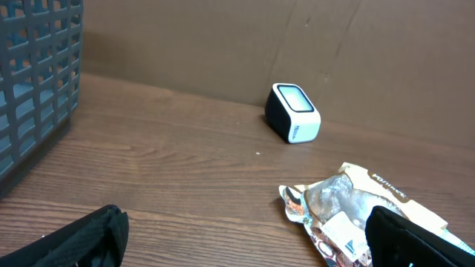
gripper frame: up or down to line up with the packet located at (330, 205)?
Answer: down
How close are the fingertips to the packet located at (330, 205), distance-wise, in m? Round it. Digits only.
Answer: 0.27
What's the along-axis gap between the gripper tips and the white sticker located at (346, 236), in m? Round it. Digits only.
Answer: 0.13
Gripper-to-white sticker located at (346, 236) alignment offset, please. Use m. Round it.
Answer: right 0.13, down 0.16
